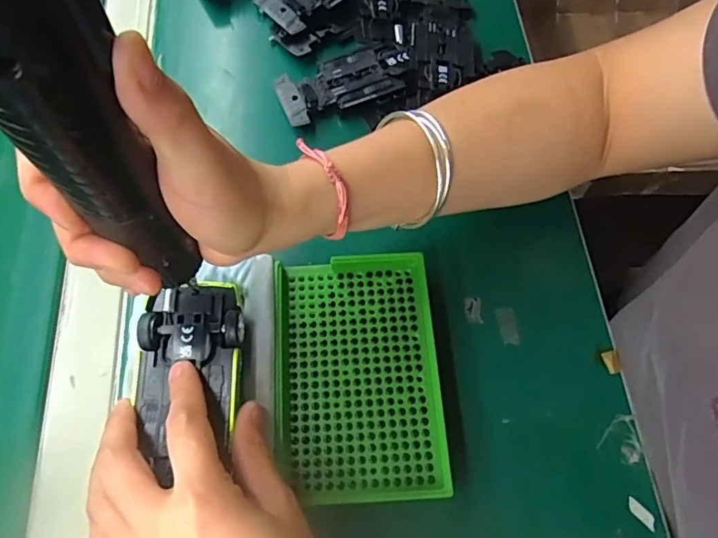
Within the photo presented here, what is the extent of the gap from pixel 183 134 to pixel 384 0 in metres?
0.305

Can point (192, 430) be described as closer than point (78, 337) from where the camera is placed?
Yes

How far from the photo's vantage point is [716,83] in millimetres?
237

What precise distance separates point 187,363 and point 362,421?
0.100 metres

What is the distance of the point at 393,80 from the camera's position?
39.0cm

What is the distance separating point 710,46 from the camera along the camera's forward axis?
9.20 inches

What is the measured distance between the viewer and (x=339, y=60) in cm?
39.9

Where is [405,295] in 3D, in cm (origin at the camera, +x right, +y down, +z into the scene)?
(2.8, 1.6, 32.3)

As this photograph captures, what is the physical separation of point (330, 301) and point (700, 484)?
0.200 metres

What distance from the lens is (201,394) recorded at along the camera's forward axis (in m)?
0.248

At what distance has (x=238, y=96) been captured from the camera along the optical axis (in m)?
0.400

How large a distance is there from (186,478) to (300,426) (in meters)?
0.089

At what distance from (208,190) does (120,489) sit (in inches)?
5.16

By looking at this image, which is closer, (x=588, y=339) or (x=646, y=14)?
(x=588, y=339)

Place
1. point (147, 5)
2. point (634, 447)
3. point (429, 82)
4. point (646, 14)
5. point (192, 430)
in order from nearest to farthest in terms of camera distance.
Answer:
1. point (192, 430)
2. point (634, 447)
3. point (429, 82)
4. point (147, 5)
5. point (646, 14)

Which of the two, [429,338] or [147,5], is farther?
[147,5]

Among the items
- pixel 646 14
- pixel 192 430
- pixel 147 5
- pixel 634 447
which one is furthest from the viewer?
pixel 646 14

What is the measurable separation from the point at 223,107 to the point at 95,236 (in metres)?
0.225

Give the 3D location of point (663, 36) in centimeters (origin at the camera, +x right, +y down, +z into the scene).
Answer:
(15.4, -11.8, 27.0)

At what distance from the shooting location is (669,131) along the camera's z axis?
0.276m

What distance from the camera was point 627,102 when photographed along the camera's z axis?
0.277m

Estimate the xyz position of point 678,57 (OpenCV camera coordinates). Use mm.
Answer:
(152, -101, 254)

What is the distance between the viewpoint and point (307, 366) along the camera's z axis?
0.306 meters
